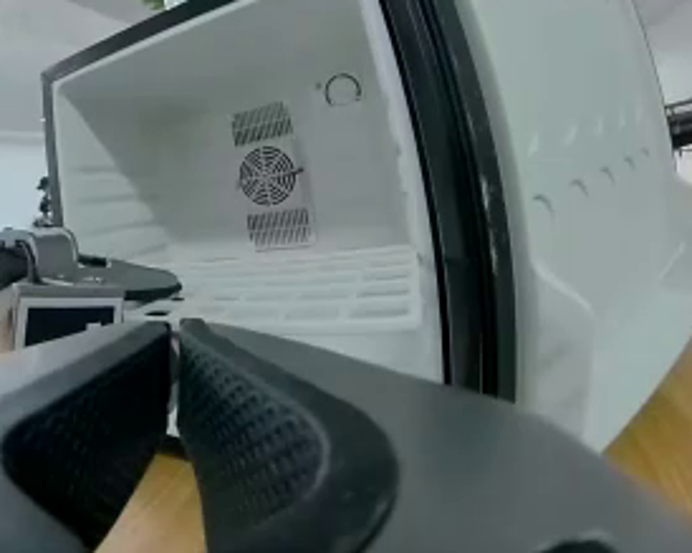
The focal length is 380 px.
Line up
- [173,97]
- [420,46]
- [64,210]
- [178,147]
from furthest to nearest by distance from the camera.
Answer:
[178,147] → [173,97] → [64,210] → [420,46]

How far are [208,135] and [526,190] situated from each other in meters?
0.424

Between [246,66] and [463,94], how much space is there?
28.1cm

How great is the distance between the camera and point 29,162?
3.819m

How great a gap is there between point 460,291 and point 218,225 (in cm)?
37.7

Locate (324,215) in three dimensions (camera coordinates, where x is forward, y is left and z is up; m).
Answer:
(0.513, 0.026, 0.077)

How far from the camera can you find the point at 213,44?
1.033ft

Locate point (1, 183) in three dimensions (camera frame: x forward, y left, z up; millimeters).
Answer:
(3593, 4439, 908)

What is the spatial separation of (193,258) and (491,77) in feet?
1.547

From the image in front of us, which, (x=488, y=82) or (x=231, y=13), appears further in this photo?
(x=231, y=13)

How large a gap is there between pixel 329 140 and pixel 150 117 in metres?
0.267

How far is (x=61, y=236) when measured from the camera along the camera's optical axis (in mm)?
171

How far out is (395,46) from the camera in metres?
0.254

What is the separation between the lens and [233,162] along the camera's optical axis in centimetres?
51.1

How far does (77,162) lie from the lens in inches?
14.03

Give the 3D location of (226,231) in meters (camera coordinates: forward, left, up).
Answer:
(0.541, 0.168, 0.060)

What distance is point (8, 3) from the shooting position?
5.407ft

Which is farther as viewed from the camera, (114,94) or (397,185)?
(397,185)

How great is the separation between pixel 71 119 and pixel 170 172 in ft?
0.650

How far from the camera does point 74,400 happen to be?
0.219ft

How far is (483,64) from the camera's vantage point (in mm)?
233

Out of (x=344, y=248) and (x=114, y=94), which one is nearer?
(x=114, y=94)

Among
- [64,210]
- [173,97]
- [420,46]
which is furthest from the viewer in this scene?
[173,97]
